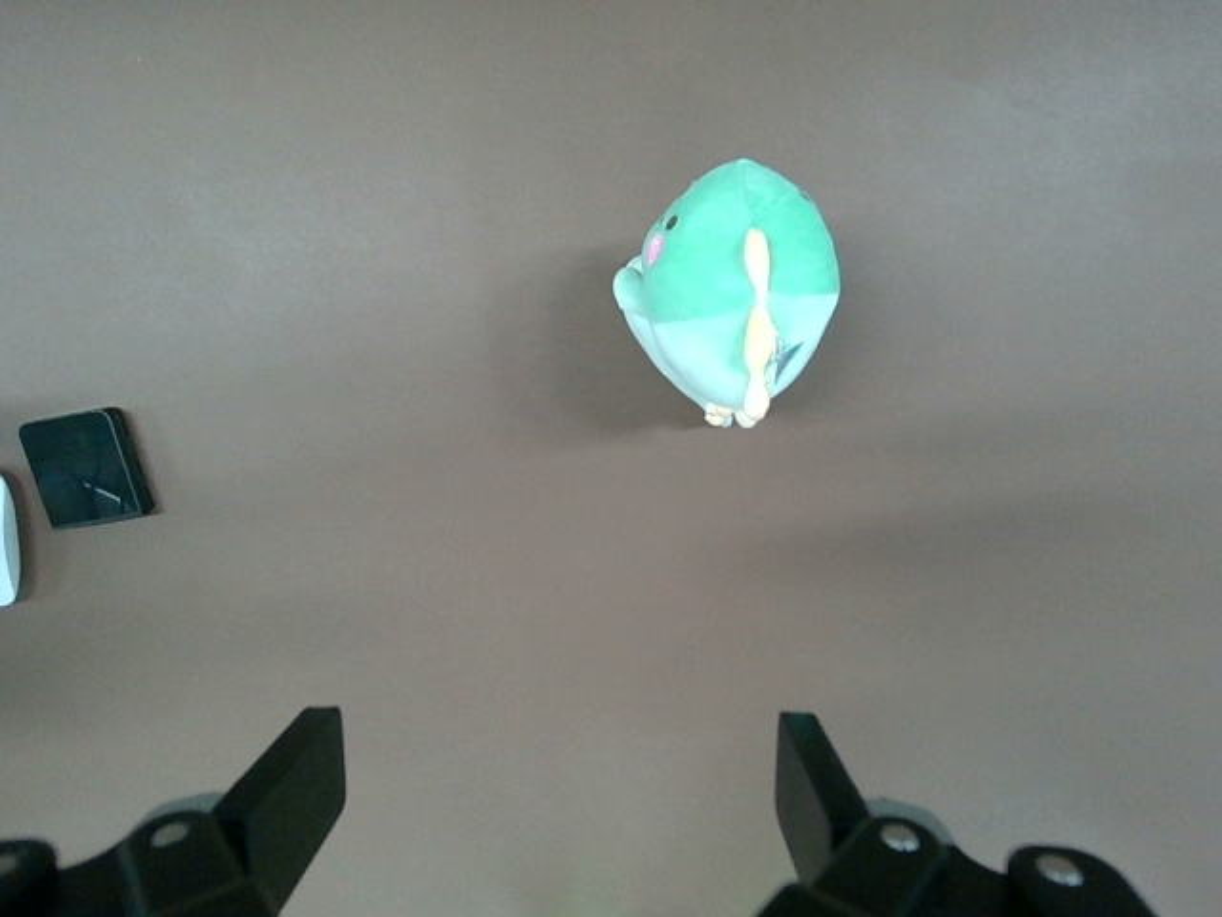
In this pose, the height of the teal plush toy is 0.182 m.
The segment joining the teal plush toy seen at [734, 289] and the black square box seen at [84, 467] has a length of 0.502 m.
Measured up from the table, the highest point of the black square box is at 0.016 m.
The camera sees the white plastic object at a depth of 0.569 m.
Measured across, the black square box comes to 0.078 m.
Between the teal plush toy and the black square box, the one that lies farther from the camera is the black square box.
